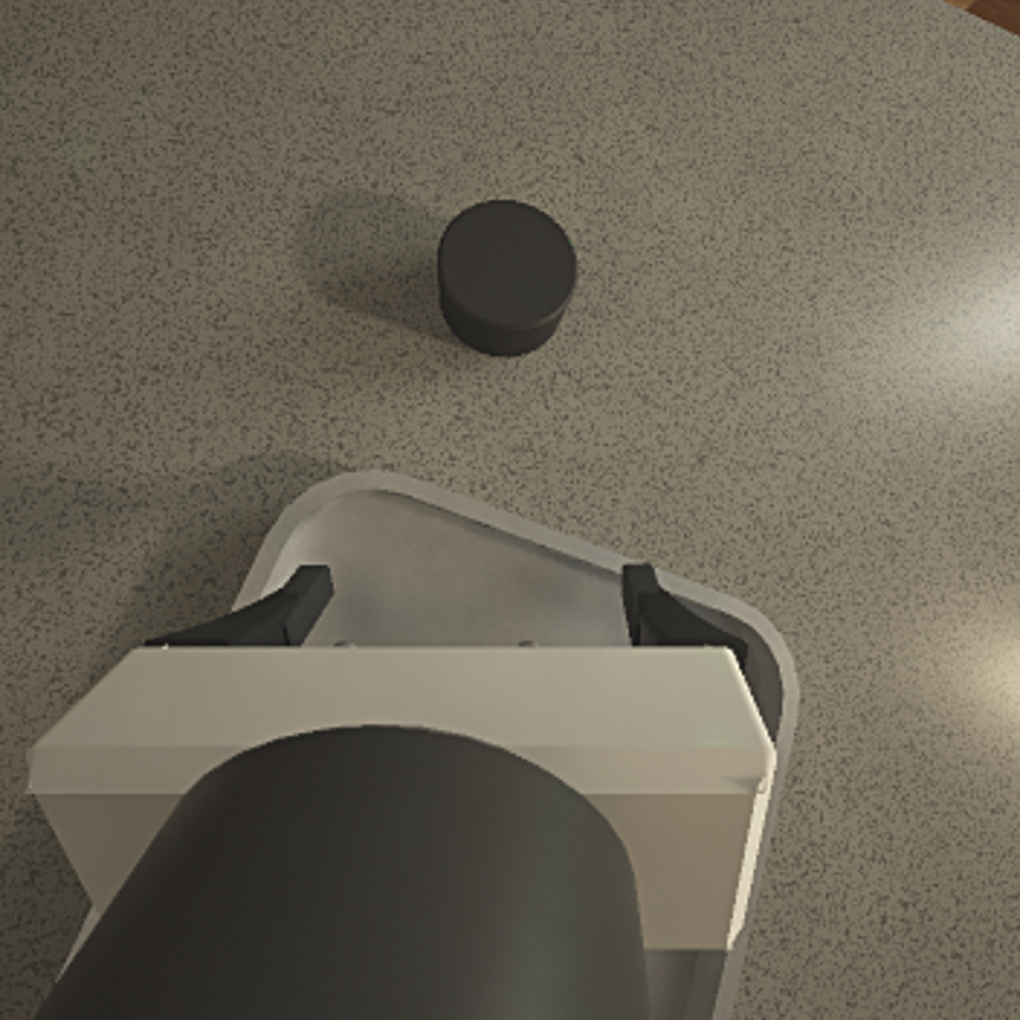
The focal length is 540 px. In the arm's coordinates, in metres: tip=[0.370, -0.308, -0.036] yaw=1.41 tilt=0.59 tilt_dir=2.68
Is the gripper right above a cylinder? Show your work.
Cylinder: pixel (505, 276)
Spot straight below the gripper: (469, 573)
Gap right in the picture ≈ 0.010 m
Gap up in the picture ≈ 0.105 m
Picture right, in the arm's axes = (cos(yaw), sin(yaw)) = (cos(1.41), sin(1.41)) = (0.160, 0.987)
Picture up, in the arm's axes = (-sin(yaw), cos(yaw)) = (-0.987, 0.160)
Move = gap right * picture right + gap up * picture up = 0.010 * (0.160, 0.987) + 0.105 * (-0.987, 0.160) = (-0.102, 0.027) m
New position = tip + move = (0.370, -0.308) + (-0.102, 0.027) = (0.268, -0.281) m
Length of the move = sqrt((-0.102)^2 + 0.027^2) = 0.106 m
Lined up (within 0.02 m)? 0.106 >= 0.02, so no
